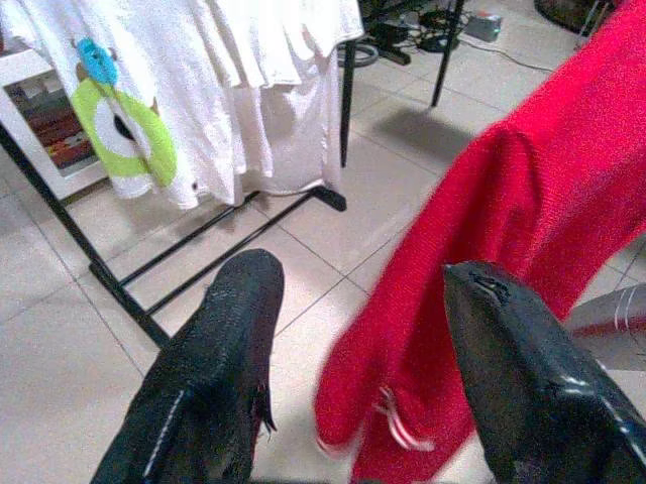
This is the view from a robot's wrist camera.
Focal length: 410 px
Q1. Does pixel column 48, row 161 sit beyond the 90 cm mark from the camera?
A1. Yes.

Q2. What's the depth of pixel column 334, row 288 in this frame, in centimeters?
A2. ~111.4 cm.

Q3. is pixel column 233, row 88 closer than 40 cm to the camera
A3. No.

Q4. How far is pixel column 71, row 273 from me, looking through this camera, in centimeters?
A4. ~114.6 cm.

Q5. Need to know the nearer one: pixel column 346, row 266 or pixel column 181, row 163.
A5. Pixel column 181, row 163.

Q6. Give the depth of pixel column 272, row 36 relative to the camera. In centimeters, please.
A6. ~83.9 cm.

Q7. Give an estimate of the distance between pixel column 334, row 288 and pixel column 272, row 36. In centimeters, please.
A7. ~62.8 cm.

